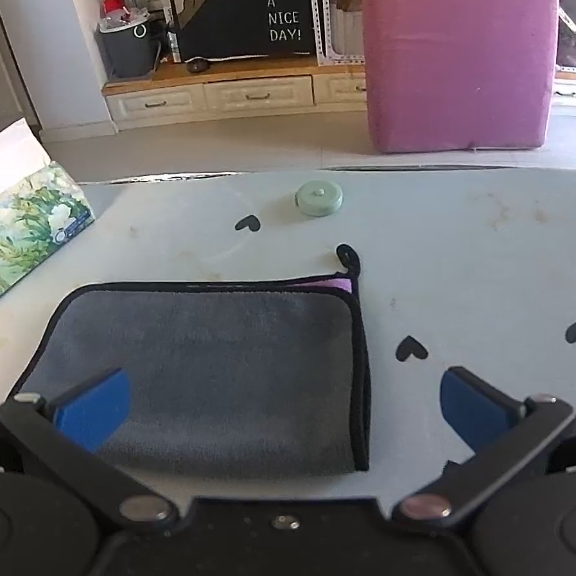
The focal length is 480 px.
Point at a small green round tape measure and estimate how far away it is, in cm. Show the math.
Location: (319, 199)
Edge pixels: (295, 198), (342, 198)
Size in the image = 342 - 295 = 47 px
Real size ≈ 5.2 cm
Depth = focal length · real size / size in the image = 480 · 5.2 / 47 = 53.1 cm
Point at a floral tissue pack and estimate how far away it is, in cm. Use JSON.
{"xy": [2, 219], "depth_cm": 45.6}
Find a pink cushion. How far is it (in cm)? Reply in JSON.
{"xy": [458, 42], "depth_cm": 153.2}
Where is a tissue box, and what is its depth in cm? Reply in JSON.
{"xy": [38, 214], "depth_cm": 47.4}
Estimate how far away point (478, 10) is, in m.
1.456
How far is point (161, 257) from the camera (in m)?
0.491
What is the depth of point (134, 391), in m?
0.368
